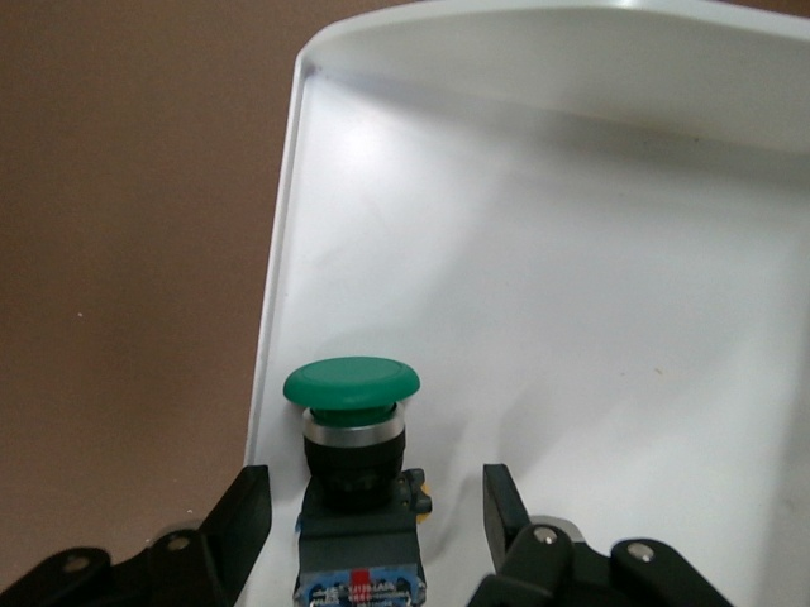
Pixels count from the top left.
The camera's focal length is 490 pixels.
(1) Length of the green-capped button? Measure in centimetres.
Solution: 3.5 cm
